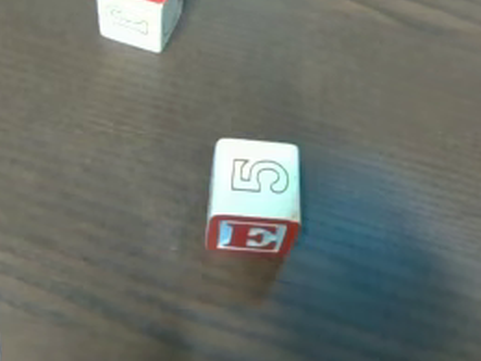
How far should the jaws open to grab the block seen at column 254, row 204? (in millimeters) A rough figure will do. 29mm
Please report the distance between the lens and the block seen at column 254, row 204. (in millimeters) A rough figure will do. 198mm
